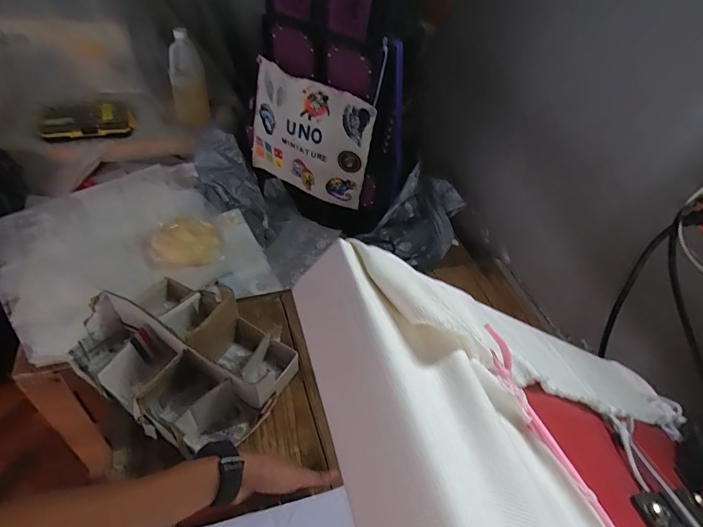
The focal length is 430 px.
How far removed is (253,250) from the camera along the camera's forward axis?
1.007 metres

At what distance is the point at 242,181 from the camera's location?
107.2 cm

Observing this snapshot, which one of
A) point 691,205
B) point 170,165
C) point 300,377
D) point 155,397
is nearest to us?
point 691,205

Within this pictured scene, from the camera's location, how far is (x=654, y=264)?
667mm

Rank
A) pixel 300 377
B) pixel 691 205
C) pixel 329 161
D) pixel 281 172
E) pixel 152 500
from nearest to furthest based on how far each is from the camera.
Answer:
pixel 152 500
pixel 691 205
pixel 300 377
pixel 329 161
pixel 281 172

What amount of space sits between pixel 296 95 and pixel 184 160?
0.424 metres

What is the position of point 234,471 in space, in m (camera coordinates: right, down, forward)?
(-0.124, 0.222, 0.456)

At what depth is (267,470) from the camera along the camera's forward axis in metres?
0.471

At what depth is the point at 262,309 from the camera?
0.829 m

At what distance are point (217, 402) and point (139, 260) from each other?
0.482 meters

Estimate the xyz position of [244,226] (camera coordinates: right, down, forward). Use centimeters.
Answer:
(-26.3, -9.0, 105.3)

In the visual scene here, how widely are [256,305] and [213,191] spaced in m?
0.400

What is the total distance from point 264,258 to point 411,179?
392 mm

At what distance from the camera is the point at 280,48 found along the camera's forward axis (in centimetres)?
84.5

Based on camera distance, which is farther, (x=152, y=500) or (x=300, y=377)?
(x=300, y=377)

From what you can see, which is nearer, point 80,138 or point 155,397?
point 155,397

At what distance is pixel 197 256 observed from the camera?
37.73 inches

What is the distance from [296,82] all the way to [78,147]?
61.1 cm

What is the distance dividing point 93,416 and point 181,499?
61.1 centimetres

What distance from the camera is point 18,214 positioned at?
3.218 feet

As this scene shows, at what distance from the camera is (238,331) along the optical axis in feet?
2.386

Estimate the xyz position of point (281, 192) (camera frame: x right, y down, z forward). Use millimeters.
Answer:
(-173, -175, 1058)
